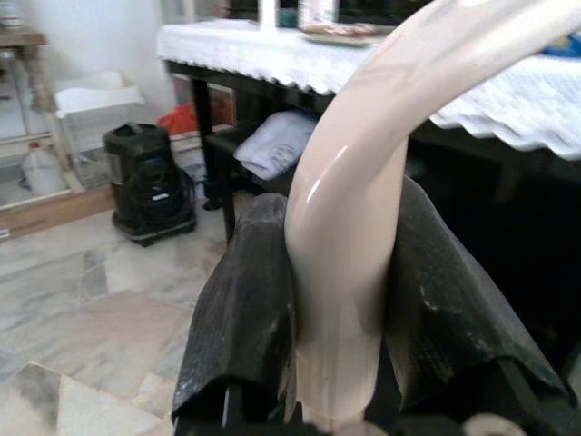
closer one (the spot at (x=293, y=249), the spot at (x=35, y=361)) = the spot at (x=293, y=249)
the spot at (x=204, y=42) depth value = 43.1 inches
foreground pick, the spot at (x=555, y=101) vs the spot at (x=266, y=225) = the spot at (x=266, y=225)
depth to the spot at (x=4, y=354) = 38.0 inches
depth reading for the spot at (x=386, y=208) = 2.4 inches
